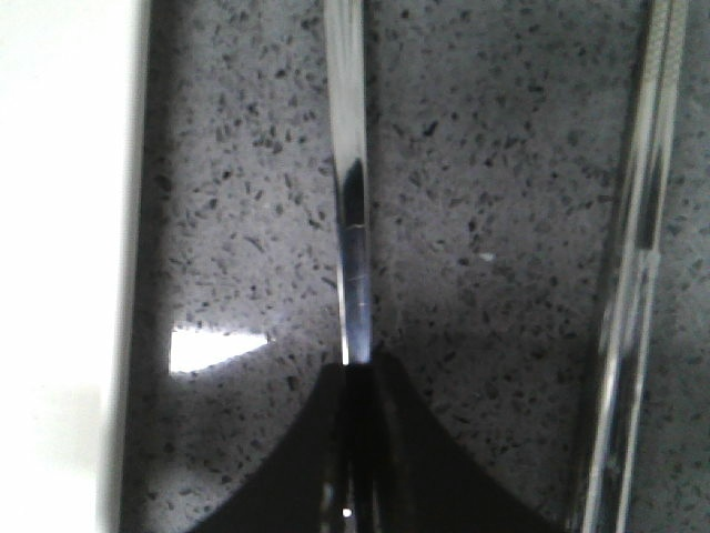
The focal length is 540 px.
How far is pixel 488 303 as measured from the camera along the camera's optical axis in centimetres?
12.4

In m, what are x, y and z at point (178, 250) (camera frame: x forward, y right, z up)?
(0.125, -0.040, 0.001)

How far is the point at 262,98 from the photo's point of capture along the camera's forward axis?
0.123 m

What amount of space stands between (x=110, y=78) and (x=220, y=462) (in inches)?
3.55

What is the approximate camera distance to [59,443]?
0.415 ft

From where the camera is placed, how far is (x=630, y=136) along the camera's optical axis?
0.399 feet

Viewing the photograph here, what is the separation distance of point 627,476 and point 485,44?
0.102m

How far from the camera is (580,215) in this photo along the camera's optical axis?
12.3 centimetres

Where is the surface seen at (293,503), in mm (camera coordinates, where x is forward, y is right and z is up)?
(67, -7, -30)

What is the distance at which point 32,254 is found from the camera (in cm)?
12.5

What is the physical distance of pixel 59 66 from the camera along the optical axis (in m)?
0.122

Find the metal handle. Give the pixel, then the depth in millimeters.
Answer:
(348,189), 122 millimeters

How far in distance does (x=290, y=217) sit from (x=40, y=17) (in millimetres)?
70

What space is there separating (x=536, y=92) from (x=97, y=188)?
10.0cm

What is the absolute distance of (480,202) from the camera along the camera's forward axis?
12.3 centimetres
